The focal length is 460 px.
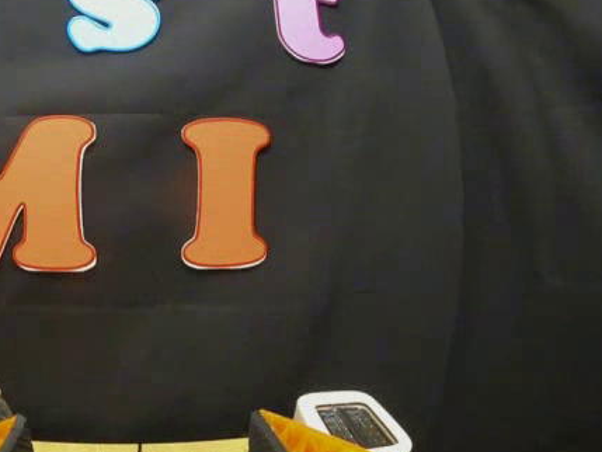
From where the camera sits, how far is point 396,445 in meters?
0.469

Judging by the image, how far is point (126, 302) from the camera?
719 mm

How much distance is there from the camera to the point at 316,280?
844 millimetres

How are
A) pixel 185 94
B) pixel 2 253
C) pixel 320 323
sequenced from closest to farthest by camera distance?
pixel 2 253
pixel 185 94
pixel 320 323

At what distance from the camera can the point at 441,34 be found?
3.321 feet

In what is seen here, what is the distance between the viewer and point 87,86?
2.256 feet

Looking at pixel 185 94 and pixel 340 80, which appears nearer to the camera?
pixel 185 94

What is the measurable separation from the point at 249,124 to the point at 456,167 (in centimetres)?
48.8

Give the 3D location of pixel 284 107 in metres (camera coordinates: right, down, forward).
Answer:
(-0.021, -0.249, 0.825)

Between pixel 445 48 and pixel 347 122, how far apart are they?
1.357 ft

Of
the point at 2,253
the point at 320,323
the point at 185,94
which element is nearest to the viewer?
the point at 2,253

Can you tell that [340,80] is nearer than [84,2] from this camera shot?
No

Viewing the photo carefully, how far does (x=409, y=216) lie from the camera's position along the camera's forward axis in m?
0.921

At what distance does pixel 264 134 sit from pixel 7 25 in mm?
541

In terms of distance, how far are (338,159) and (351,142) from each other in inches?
1.95

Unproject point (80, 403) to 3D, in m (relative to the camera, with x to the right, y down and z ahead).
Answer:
(-0.374, 0.376, 0.691)

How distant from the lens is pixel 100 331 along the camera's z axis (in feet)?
2.306

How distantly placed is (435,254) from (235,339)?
46.7cm

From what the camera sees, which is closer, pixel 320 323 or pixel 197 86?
pixel 197 86

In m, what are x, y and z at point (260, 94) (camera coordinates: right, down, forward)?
(-0.063, -0.274, 0.808)

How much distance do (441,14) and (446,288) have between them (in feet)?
2.427

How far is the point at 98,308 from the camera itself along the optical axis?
2.302ft

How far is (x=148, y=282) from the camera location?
28.82 inches
